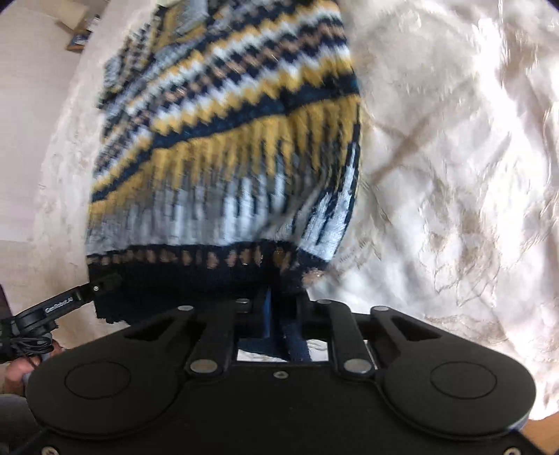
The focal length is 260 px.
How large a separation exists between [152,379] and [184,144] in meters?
0.213

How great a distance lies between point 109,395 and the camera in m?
0.039

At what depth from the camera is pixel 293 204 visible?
16.7 centimetres

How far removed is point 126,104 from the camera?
32.4 cm

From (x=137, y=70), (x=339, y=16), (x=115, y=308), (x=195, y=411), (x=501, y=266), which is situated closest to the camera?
(x=195, y=411)

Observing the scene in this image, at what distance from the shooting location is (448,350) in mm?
55

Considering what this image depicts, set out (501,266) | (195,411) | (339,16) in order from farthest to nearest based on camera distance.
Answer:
1. (339,16)
2. (501,266)
3. (195,411)

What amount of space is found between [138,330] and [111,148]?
38.4 cm

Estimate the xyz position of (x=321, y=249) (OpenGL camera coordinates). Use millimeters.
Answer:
(22, -10, -150)

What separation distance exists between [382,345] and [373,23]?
0.204 metres

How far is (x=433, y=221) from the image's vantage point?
0.416 ft

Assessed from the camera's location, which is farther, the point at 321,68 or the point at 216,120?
the point at 216,120

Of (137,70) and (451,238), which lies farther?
(137,70)

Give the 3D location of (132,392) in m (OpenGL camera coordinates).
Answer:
(-0.033, -0.035, -0.042)

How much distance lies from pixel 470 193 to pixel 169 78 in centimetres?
31.1

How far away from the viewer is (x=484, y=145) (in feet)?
0.347

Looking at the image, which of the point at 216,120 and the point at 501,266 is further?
the point at 216,120

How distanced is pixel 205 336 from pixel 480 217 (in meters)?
0.142

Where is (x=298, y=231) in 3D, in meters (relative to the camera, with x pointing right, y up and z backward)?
(0.009, 0.000, -0.157)

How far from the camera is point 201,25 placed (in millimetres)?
243

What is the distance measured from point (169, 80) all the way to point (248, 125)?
0.154 meters

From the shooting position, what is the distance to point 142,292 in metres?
0.233

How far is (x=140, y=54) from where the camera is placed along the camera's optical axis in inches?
12.46
